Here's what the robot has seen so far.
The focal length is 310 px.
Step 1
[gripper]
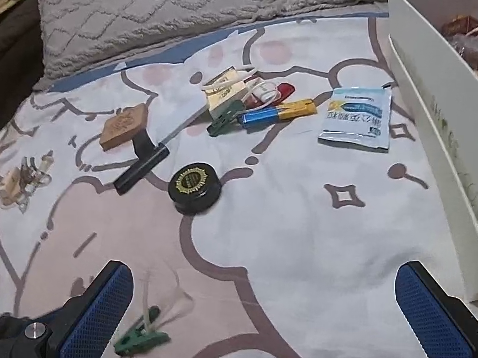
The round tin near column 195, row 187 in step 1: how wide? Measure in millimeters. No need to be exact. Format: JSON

{"result_mm": 47}

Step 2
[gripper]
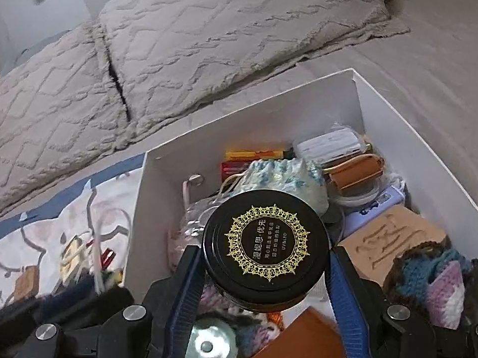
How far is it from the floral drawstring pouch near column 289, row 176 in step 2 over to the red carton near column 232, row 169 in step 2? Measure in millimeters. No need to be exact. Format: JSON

{"result_mm": 82}

